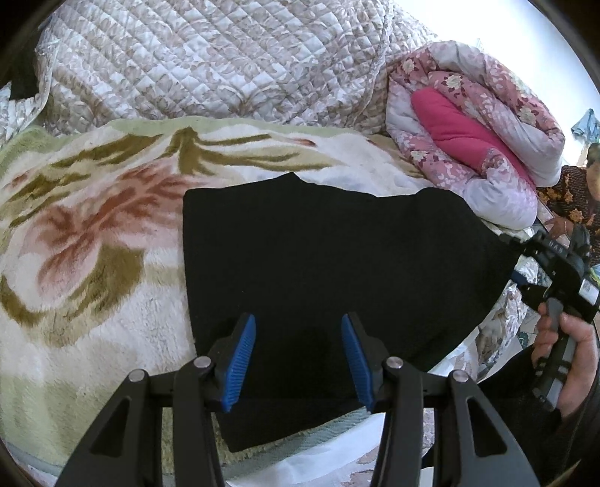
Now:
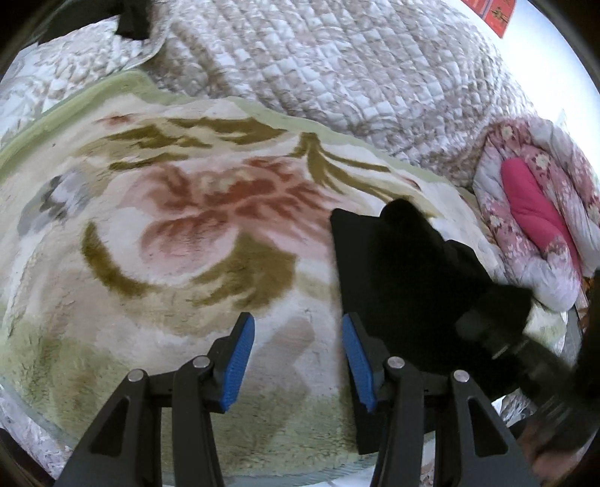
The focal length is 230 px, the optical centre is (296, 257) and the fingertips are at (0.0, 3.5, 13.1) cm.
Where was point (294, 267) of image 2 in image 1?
[142, 261]
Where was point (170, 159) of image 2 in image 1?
[54, 200]
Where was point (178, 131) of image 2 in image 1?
[61, 172]
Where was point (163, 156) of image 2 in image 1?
[48, 199]
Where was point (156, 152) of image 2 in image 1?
[44, 198]
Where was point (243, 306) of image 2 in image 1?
[99, 310]
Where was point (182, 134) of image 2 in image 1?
[64, 173]
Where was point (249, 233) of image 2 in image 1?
[107, 242]
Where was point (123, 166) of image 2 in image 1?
[19, 221]
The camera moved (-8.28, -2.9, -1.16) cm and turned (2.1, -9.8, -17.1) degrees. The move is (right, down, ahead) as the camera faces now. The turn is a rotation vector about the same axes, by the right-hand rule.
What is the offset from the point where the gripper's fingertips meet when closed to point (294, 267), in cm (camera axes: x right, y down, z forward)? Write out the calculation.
Match in image 1: (142, 261)
Lens distortion: too large to triangulate
Estimated depth ≈ 17.1 cm
Right of the camera = (x − centre x) × depth / focal length = (294 − 296) × 17.1 / 230 = -0.1 cm
Down from the camera = (y − centre y) × depth / focal length = (267 − 257) × 17.1 / 230 = 0.7 cm
Offset = (right, down, depth) − fingertips = (-0.1, 0.7, 17.1) − (0.0, 3.5, 13.1) = (-0.1, -2.8, 4.0) cm
Between the fingers? no
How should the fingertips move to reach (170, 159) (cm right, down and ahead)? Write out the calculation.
Match in image 1: (54, 200)
Lens distortion: too large to triangulate
Estimated depth ≈ 19.6 cm
Right of the camera ≈ -13.0 cm
Down from the camera ≈ -10.1 cm
Offset = (right, down, depth) − fingertips = (-13.0, -10.1, 19.6) − (0.0, 3.5, 13.1) = (-13.0, -13.6, 6.5) cm
Between the fingers? no
